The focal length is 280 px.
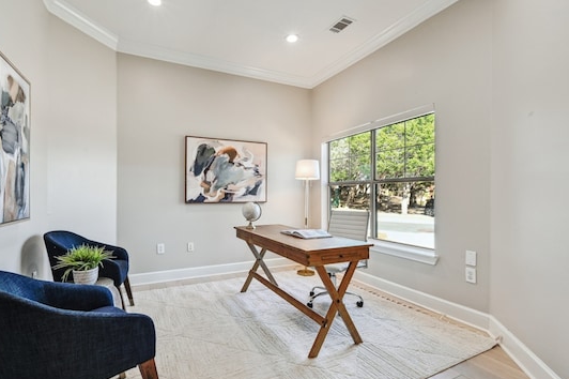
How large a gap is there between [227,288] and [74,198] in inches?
74.8

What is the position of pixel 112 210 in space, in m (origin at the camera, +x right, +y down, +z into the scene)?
(-2.00, 0.24, 3.11)

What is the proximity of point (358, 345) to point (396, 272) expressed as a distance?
4.25 feet

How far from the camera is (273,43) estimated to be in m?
3.43

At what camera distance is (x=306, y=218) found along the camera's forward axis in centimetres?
462

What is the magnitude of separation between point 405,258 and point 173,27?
3530 millimetres

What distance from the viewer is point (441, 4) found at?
2.79 meters

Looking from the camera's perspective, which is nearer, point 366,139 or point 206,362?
point 206,362

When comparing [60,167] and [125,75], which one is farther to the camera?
[125,75]

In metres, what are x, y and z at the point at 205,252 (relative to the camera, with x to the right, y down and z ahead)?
(-1.09, 0.86, 3.76)

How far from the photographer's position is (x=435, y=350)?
214 centimetres

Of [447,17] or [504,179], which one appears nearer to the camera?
[504,179]

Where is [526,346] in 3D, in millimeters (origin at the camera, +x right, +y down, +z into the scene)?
(1590, 1042, 2008)

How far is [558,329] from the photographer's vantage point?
1726 millimetres

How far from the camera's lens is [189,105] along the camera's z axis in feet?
12.1

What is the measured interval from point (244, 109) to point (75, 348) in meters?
3.52

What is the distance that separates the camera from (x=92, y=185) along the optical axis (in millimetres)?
2869

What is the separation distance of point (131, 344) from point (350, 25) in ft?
11.2

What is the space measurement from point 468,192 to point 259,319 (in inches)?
85.1

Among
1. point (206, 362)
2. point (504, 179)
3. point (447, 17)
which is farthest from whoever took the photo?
point (447, 17)

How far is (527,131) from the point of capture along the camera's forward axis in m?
2.06

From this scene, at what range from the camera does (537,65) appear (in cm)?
197

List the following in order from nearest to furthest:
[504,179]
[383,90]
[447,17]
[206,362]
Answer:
[206,362] → [504,179] → [447,17] → [383,90]
